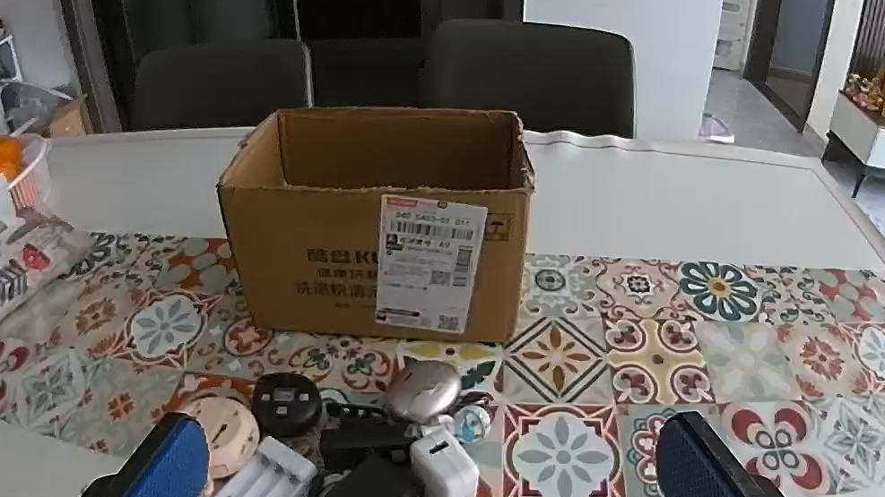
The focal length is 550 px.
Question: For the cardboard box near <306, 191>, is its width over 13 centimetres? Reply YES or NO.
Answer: YES.

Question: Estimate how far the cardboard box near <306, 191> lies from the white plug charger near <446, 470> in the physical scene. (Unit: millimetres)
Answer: Somewhere around 215 millimetres.

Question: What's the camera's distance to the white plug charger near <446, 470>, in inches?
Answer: It's roughly 13.1 inches from the lens.

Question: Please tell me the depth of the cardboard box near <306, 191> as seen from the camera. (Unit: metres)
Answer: About 0.387 metres.

